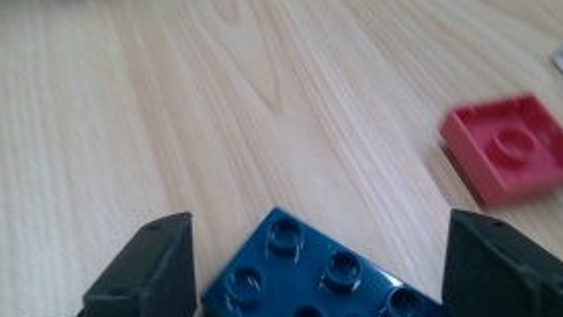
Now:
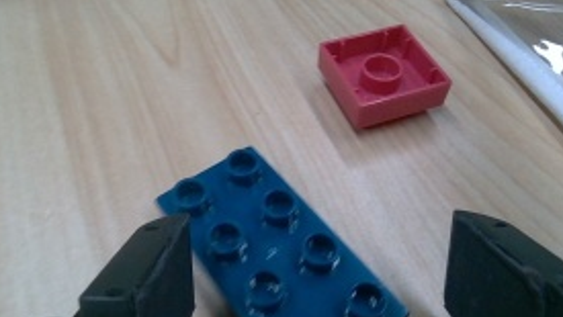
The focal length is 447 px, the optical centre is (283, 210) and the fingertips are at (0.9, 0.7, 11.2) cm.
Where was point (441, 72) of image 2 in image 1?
out of view
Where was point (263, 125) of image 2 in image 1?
[381, 192]
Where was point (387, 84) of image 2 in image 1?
[518, 160]
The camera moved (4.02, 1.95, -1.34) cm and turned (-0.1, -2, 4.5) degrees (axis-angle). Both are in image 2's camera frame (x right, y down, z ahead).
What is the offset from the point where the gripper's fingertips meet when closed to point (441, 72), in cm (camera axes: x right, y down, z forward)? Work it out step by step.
Same point in image 1: out of view, so can't triangulate
Depth by eye ≈ 13.8 cm
Right of the camera = (x - centre x) · depth / focal length = (441 - 283) · 13.8 / 447 = 4.9 cm
Down from the camera = (y - centre y) · depth / focal length = (72 - 210) · 13.8 / 447 = -4.3 cm
Offset = (right, down, depth) - fingertips = (4.9, -4.3, 13.8) - (0.9, 0.7, 11.2) = (4.0, -5.0, 2.6) cm
Between the fingers? no
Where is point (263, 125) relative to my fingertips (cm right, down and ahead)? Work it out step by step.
Same point in image 1: (381, 192)
Lens distortion: small
Without the rotation = (381, 192) rotated by (0.1, 2, -4.5) degrees = (396, 183)
Parallax in x = 396 - 263 = 133 px
Pixels from centre = 396 - 283 = 113 px
Depth = (focal length · move right - pixels from centre · move ahead) / parallax = (447 · 4.02 - 113 · (-1.34)) / 133 = (1796.94 - (-151.42)) / 133 = 1948.36 / 133 = 14.6 cm
Right of the camera = (x - centre x) · depth / focal length = (263 - 283) · 14.6 / 447 = -0.7 cm
Down from the camera = (y - centre y) · depth / focal length = (125 - 210) · 14.6 / 447 = -2.8 cm
Offset = (right, down, depth) - fingertips = (-0.7, -2.8, 14.6) - (0.9, 0.7, 11.2) = (-1.6, -3.5, 3.4) cm
Between the fingers? no
